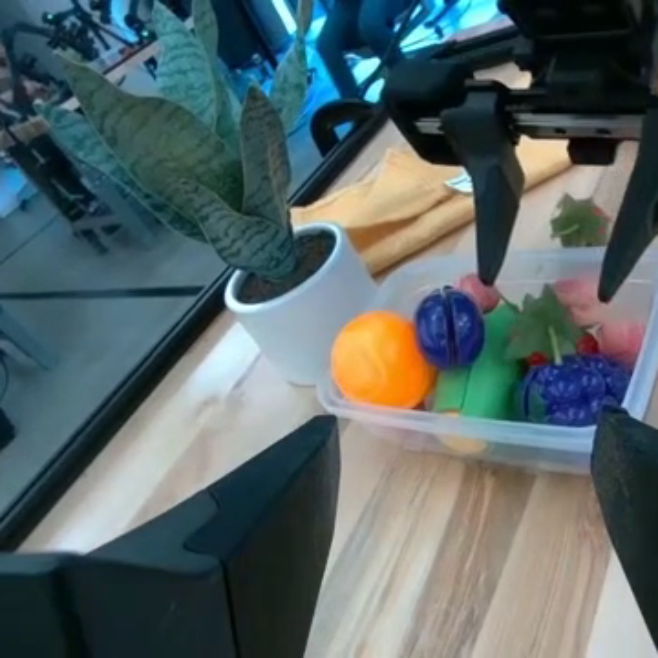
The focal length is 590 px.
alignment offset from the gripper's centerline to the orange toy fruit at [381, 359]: 2.3 cm left; 5.7 cm down.
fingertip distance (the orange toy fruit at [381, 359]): 18.8 cm.
